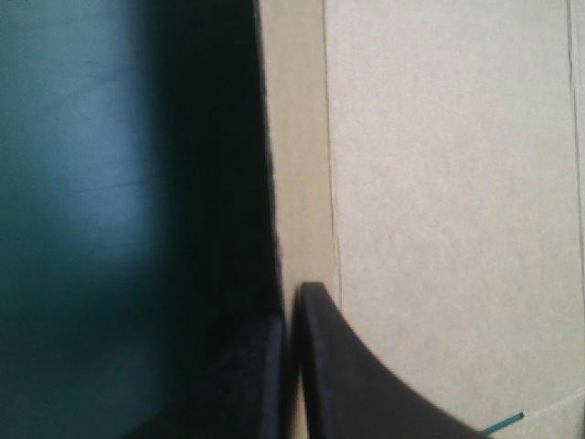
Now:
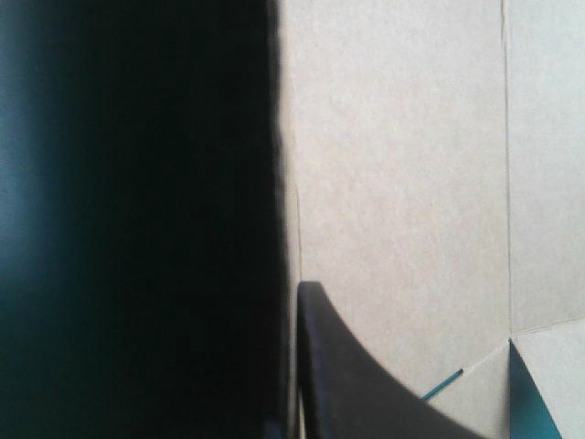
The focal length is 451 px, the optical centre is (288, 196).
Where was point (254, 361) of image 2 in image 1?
on the gripper
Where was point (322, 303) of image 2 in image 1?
on the gripper
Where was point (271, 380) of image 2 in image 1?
on the gripper
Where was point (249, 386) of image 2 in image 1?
on the gripper
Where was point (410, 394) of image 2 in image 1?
on the gripper
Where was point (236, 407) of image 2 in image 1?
on the gripper
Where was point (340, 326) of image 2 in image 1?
on the gripper
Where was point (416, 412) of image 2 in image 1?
on the gripper
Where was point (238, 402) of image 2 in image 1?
on the gripper
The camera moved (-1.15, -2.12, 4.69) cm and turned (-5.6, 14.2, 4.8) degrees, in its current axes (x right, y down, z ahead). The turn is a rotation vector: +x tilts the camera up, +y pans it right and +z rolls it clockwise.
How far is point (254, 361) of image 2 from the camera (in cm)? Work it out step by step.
Match in image 1: it moves with the camera, so can't triangulate
Depth ~ 8.0 cm
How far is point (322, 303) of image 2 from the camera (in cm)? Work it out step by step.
Match in image 1: it moves with the camera, so can't triangulate
Depth ~ 10.3 cm
